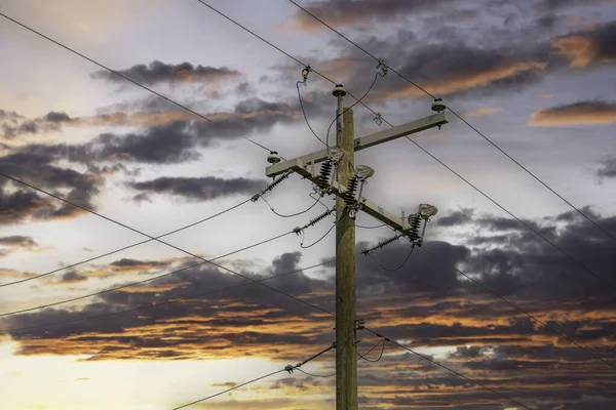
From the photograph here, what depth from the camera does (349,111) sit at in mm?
22438

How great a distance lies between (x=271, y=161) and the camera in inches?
823

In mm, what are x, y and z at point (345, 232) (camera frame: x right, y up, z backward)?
(818, -594, -21156)

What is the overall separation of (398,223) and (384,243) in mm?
893

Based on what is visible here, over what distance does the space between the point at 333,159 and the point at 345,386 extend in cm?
483

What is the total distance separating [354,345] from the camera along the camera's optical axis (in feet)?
66.9

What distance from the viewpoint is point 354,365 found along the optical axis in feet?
66.3

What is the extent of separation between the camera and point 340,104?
22.4 metres

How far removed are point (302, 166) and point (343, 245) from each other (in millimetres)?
2002

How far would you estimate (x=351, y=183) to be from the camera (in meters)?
21.2

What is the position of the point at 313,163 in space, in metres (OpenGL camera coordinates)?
(0.13, 0.94, -21.92)

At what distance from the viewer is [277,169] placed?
20.9m

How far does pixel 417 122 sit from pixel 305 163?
2.86 m

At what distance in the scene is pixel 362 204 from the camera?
70.6 feet

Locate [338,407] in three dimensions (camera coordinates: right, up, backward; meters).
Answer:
(0.63, -4.19, -20.02)

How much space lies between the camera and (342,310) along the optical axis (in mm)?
20609

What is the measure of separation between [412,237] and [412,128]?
2893mm

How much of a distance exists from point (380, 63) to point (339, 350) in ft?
23.5
